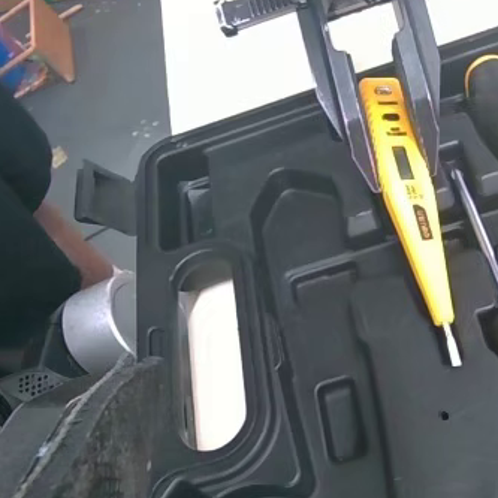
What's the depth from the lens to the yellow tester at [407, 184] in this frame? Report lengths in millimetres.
approx. 217 millimetres

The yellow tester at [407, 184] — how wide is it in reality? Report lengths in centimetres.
approx. 1.6 centimetres

